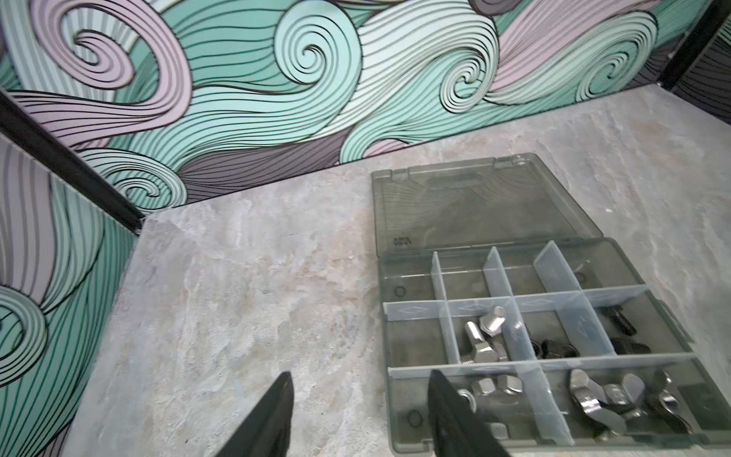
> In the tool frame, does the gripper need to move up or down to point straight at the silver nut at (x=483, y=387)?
down
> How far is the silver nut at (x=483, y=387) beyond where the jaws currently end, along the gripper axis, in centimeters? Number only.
10.9
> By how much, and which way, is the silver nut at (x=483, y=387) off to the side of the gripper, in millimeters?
right: 132
